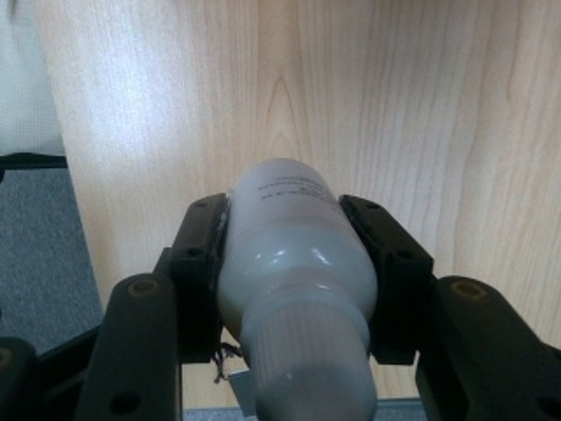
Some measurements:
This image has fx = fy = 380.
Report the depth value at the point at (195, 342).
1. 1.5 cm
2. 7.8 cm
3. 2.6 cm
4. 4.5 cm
2

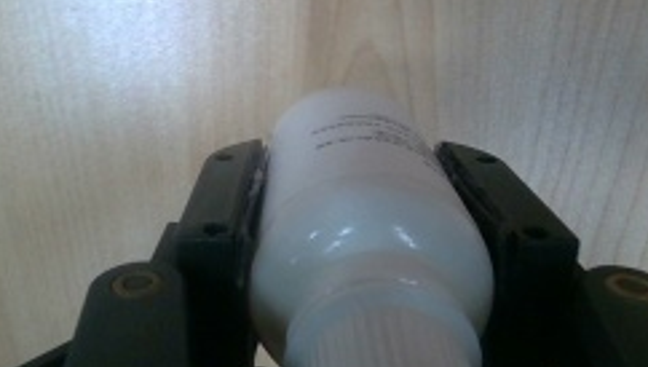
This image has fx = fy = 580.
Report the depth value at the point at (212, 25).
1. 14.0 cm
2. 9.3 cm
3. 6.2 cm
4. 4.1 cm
1

